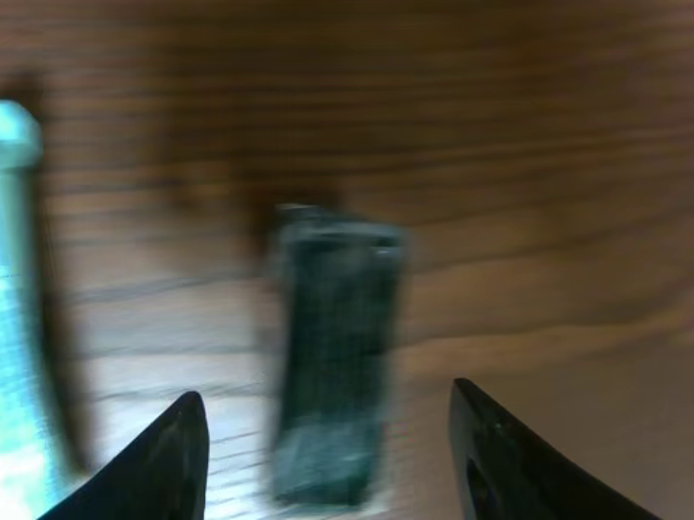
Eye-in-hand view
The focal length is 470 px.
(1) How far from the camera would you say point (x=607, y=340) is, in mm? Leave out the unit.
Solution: 199
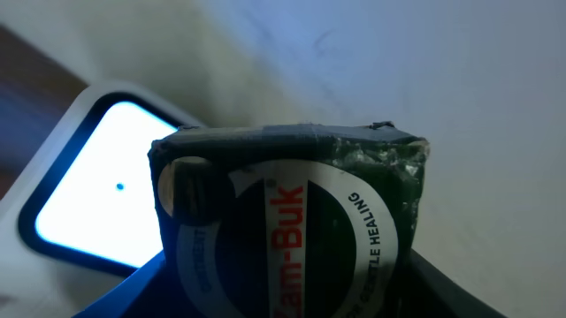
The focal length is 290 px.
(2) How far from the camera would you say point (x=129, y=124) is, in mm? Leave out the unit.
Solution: 139
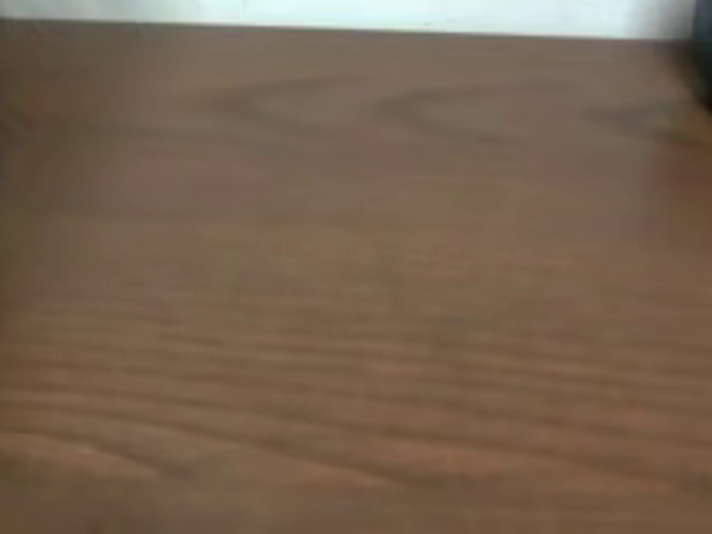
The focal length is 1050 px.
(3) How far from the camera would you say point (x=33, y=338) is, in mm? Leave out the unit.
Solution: 371
